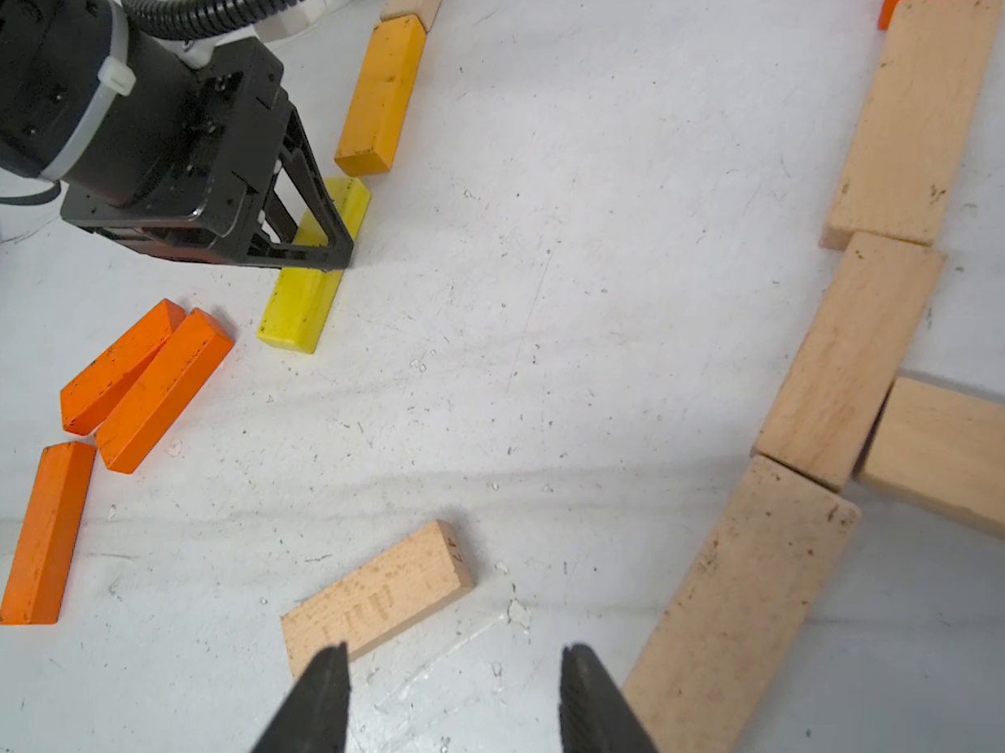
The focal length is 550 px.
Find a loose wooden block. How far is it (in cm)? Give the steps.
Location: (377, 594)
Edge pixels: (288, 653), (460, 551)
Apparent size = sqrt((460 - 288)^2 + (653 - 551)^2) = 200 px
Actual size: about 7.7 cm
Depth = focal length * actual size / apparent size = 550 * 7.7 / 200 = 21.2 cm
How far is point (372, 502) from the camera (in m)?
0.23
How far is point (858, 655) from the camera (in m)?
0.15
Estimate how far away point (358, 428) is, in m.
0.25
